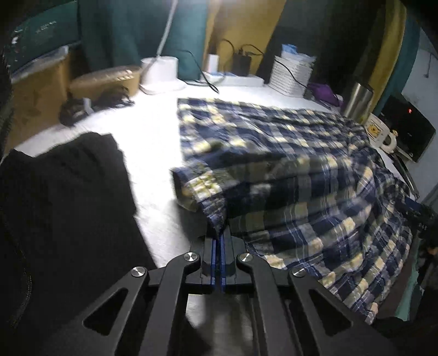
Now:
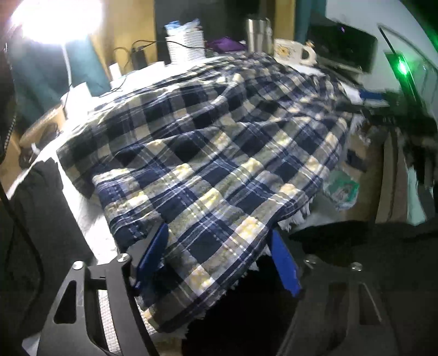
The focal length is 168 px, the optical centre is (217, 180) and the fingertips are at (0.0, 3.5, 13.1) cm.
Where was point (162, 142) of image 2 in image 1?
[322, 245]
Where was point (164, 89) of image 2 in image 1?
[326, 161]
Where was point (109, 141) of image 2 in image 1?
[267, 209]
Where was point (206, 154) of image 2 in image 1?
[344, 269]
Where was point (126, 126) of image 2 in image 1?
[290, 196]
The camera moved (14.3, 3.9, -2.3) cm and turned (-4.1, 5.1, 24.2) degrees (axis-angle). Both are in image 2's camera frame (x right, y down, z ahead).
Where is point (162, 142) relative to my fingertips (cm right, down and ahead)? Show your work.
Same point in image 1: (322, 245)
Lens distortion: too large to triangulate
Estimated depth ≈ 15.3 cm
Right of the camera ≈ -5.3 cm
Down from the camera ≈ -3.7 cm
From the fingertips = (right, down, depth) - fingertips = (-5.3, -3.7, 15.3) - (0.0, 3.5, 13.1) = (-5.3, -7.2, 2.2) cm
If I closed now, would that point be between the fingertips? no
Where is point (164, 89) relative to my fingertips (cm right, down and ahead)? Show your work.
Same point in image 1: (326, 161)
Lens distortion: too large to triangulate
Estimated depth ≈ 17.2 cm
Right of the camera ≈ -6.4 cm
Down from the camera ≈ -10.8 cm
From the fingertips = (right, down, depth) - fingertips = (-6.4, -10.8, 17.2) - (0.0, 3.5, 13.1) = (-6.4, -14.3, 4.1) cm
If I closed now, would that point be between the fingertips? no
